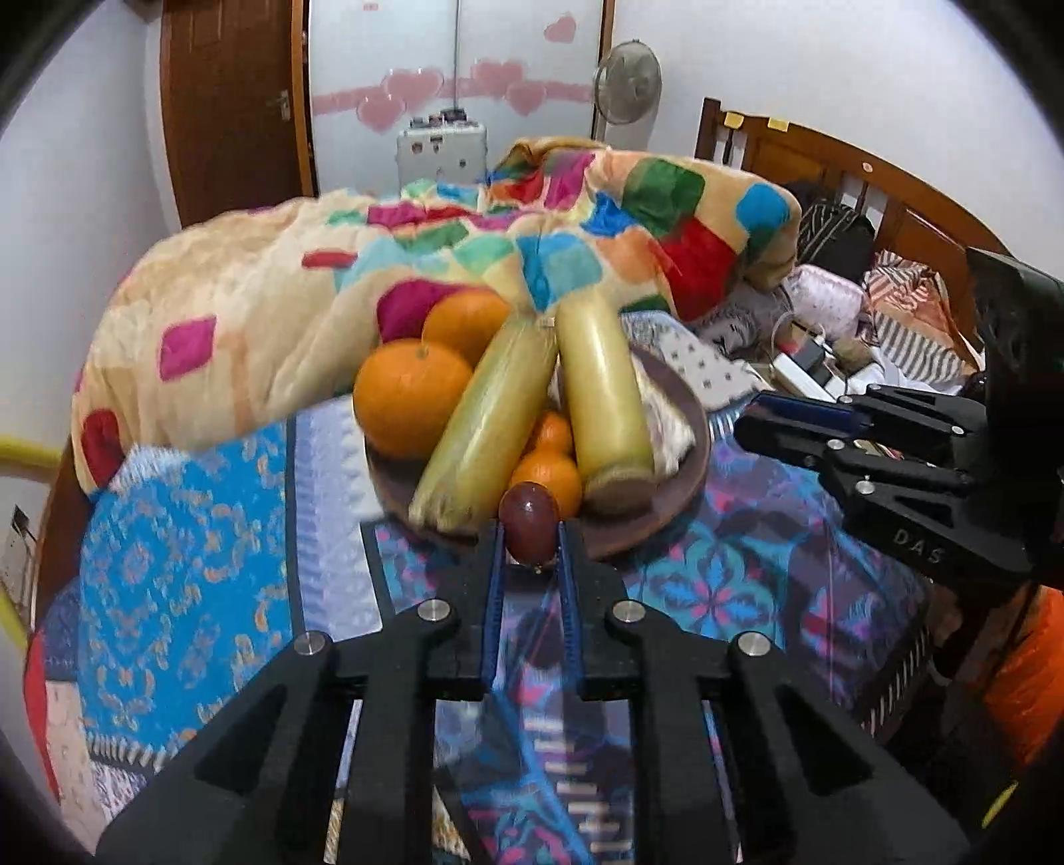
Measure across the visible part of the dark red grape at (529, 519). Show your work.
Actual size ~ 2.6 cm
Edge pixels: (529, 482), (529, 565)
Size in the image = 565 - 482 = 83 px
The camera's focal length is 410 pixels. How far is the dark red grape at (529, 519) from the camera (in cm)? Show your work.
Depth = focal length * actual size / size in the image = 410 * 2.6 / 83 = 12.8 cm
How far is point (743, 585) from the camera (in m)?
0.173
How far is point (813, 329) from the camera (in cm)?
76.1
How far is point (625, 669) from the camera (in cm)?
6.3
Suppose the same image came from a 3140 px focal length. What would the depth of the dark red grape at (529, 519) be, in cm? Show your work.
Depth = focal length * actual size / size in the image = 3140 * 2.6 / 83 = 98.4 cm
